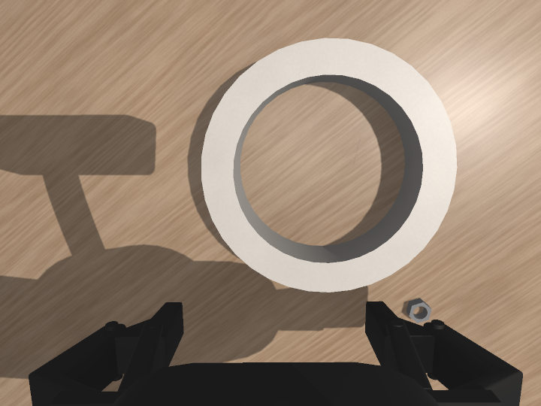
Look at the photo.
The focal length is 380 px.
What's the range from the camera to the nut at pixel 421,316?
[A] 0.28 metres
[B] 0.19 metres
B
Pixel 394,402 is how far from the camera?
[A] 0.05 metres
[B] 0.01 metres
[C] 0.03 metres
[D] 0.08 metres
D
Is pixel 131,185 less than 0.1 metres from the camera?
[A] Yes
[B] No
B
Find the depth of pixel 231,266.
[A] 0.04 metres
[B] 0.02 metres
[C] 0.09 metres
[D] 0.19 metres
D
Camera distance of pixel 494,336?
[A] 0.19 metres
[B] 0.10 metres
A
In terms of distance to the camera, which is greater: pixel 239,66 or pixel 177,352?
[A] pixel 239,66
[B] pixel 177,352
B
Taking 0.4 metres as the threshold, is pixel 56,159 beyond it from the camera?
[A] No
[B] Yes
A
